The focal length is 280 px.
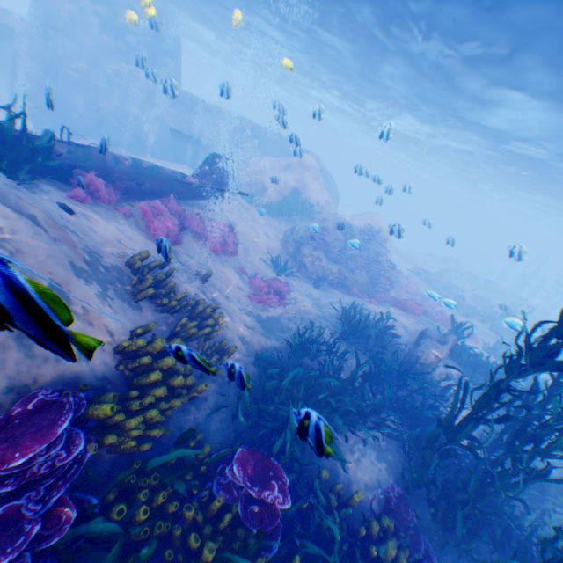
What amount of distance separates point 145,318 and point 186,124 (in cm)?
2316

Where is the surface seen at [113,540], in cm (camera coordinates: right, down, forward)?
(-200, 308, 335)

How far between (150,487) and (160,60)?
96.8 feet

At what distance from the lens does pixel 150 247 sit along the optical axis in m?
7.85

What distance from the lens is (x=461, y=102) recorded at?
18.4 metres

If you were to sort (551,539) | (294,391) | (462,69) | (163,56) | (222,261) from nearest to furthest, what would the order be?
1. (551,539)
2. (294,391)
3. (222,261)
4. (462,69)
5. (163,56)

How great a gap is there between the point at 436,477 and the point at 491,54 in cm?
1679

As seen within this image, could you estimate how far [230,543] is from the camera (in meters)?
4.12

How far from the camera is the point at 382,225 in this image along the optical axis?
22766 mm

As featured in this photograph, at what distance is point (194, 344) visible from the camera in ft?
22.3

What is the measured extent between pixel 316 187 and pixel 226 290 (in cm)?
1585

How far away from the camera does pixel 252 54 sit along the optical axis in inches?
1169

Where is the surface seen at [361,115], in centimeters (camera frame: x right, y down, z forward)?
(965, -1988, 3375)

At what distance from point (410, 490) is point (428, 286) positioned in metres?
24.8

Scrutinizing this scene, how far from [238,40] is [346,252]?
81.6 ft

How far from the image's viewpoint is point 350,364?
30.6 feet

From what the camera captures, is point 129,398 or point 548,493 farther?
point 548,493

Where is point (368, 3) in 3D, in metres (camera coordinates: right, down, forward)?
(4.00, -12.84, 12.98)

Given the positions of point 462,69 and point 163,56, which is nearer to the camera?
point 462,69

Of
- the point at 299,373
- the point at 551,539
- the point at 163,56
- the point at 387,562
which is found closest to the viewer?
the point at 551,539

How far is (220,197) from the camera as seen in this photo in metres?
12.5

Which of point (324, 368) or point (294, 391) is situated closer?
point (294, 391)

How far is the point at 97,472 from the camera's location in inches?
155
